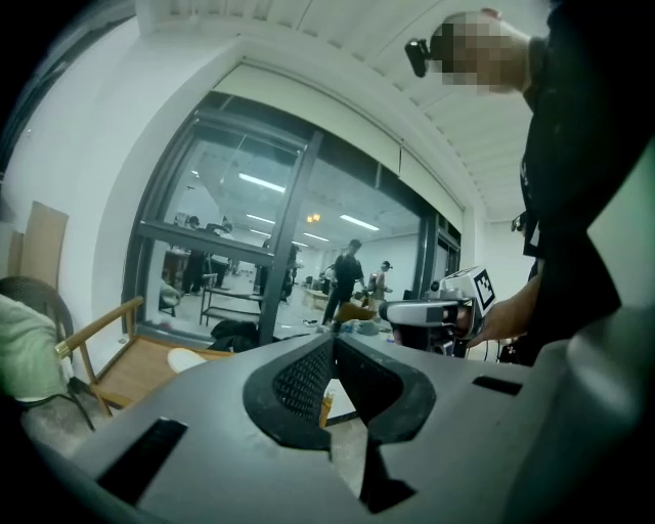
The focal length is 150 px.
Measured from the camera, point x=405, y=127 is 118.5cm away.
The nearer to the camera, of point x=441, y=332 and point x=427, y=261, is point x=441, y=332.
Along the camera's viewing axis, point x=303, y=172 is 94.1cm out.
The camera sees point x=276, y=303 at a depth of 87.1cm.
From the viewpoint of this photo, point x=361, y=329 is 152.0cm away.
